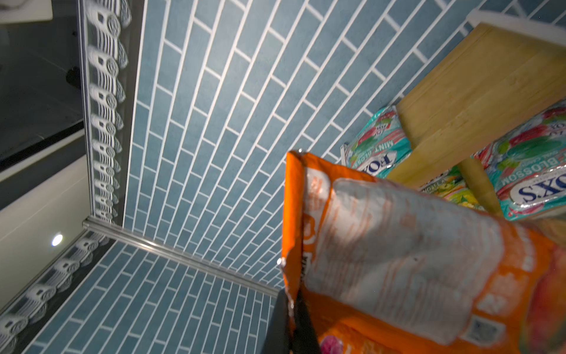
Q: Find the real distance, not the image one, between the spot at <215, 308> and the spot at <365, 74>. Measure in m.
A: approximately 0.934 meters
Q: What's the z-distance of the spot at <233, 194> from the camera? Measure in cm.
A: approximately 64.2 centimeters
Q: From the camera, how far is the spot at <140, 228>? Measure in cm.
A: approximately 79.1 centimeters
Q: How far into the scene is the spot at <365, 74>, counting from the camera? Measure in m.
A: approximately 0.416 meters
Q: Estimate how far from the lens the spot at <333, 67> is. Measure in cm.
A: approximately 41.1 centimeters
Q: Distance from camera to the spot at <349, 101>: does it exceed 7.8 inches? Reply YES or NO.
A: YES
